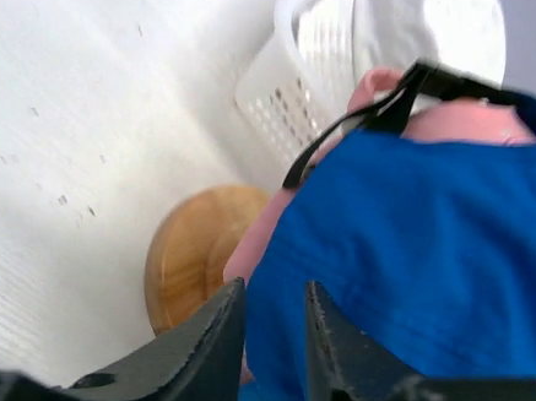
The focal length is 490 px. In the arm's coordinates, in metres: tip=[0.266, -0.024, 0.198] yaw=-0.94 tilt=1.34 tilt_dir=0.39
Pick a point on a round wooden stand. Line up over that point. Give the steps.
Round wooden stand: pixel (188, 254)
Where the gripper would land: (58, 339)
Error right in the picture ~ 0.064 m
Error up in the picture ~ 0.060 m
Picture right, in the arm's axes = (cos(yaw), sin(yaw)) = (cos(-0.94), sin(-0.94)) = (0.590, -0.808)
Picture up, in the arm's axes = (-sin(yaw), cos(yaw)) = (0.808, 0.590)
Move = error right * picture right + error up * picture up = 0.064 * (0.590, -0.808) + 0.060 * (0.808, 0.590) = (0.086, -0.016) m
Goal = tip + move = (0.266, -0.024) + (0.086, -0.016) = (0.352, -0.040) m
Distance to move = sqrt(0.086**2 + (-0.016)**2) = 0.087 m
Lined up before moving (within 0.02 m)? 0.087 >= 0.02, so no
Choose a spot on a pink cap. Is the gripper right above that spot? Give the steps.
Pink cap: pixel (461, 120)
Where the gripper would land: (58, 339)
Error right in the picture ~ 0.069 m
Error up in the picture ~ 0.077 m
Picture right, in the arm's axes = (cos(yaw), sin(yaw)) = (cos(-0.94), sin(-0.94)) = (0.590, -0.808)
Picture up, in the arm's axes = (-sin(yaw), cos(yaw)) = (0.808, 0.590)
Move = error right * picture right + error up * picture up = 0.069 * (0.590, -0.808) + 0.077 * (0.808, 0.590) = (0.103, -0.010) m
Goal = tip + move = (0.266, -0.024) + (0.103, -0.010) = (0.369, -0.034) m
Distance to move = sqrt(0.103**2 + (-0.010)**2) = 0.103 m
Lined up (within 0.02 m)? 0.103 >= 0.02, so no
